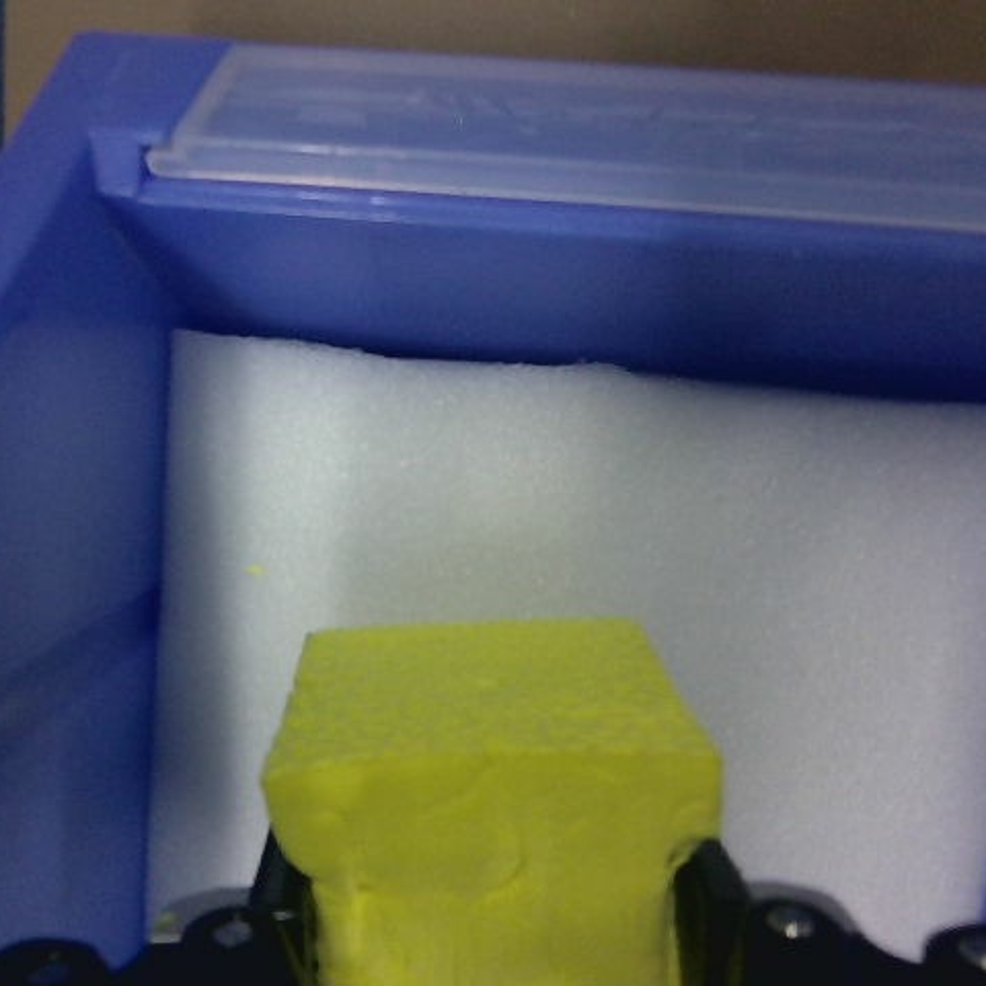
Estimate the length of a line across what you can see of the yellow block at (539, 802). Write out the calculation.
Real size ≈ 6.4 cm
Edges: (266, 802), (722, 802)
Size in pixels = 722 - 266 = 456 px
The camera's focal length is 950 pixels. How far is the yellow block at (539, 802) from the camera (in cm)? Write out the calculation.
Distance from the camera = focal length * real size / size in pixels = 950 * 6.4 / 456 = 13.3 cm
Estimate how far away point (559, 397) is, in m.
0.186
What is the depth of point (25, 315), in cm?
14.0
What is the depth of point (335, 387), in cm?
18.9
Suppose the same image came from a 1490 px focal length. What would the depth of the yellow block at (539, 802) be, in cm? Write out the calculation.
Distance from the camera = focal length * real size / size in pixels = 1490 * 6.4 / 456 = 20.9 cm
